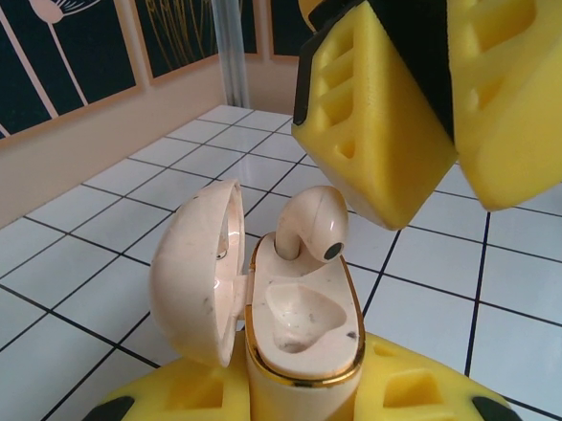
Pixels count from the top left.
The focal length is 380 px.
- closer one (the surface at x=205, y=216, the surface at x=50, y=333): The surface at x=205, y=216
- the surface at x=178, y=389 depth: 67 mm
- depth of the surface at x=490, y=164: 63 mm
- depth difference (the surface at x=301, y=139 farther than the surface at x=277, y=302): 23 mm
- the surface at x=320, y=15 depth value: 131 mm
- the surface at x=50, y=333 → the surface at x=205, y=216 length: 394 mm
- the surface at x=277, y=302 to the surface at x=178, y=389 dist: 24 mm
